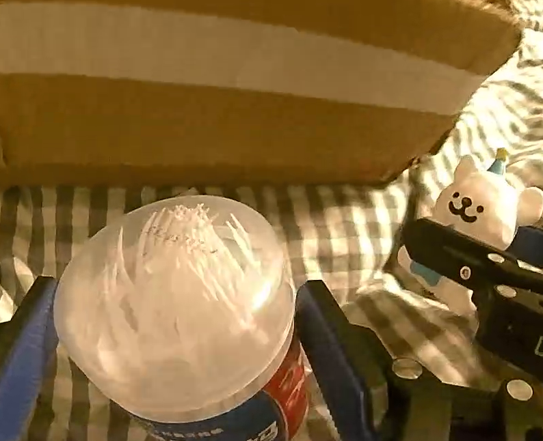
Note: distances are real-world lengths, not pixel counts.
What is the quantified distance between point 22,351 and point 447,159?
0.971 ft

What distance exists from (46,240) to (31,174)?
1.45 inches

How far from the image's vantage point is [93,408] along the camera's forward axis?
15.9 centimetres

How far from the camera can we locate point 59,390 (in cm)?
16.1

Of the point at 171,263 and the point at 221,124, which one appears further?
the point at 221,124

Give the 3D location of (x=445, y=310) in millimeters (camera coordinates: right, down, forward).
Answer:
(88, 46, 195)

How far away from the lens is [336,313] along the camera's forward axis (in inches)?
4.13

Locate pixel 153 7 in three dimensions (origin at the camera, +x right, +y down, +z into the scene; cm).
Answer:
(-4.0, -7.6, 13.2)

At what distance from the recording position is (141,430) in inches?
6.04

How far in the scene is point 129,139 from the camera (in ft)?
0.628

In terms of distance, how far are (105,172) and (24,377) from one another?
14.9 cm

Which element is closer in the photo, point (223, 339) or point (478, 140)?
point (223, 339)

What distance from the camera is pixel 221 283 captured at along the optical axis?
0.102 m

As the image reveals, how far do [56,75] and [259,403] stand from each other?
143 millimetres

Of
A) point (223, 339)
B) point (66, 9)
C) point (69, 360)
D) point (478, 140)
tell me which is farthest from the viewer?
point (478, 140)

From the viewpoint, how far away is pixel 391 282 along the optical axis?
230 millimetres

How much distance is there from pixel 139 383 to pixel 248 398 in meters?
0.027

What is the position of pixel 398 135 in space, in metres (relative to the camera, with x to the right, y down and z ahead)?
(0.072, -0.045, 0.225)

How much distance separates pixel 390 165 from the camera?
0.823 feet

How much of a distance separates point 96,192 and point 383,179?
0.176 meters

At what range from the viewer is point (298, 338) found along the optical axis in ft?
0.372

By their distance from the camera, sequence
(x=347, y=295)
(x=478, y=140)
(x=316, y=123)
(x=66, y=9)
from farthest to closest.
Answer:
(x=478, y=140) > (x=347, y=295) > (x=316, y=123) > (x=66, y=9)

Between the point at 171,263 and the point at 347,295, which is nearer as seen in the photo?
the point at 171,263
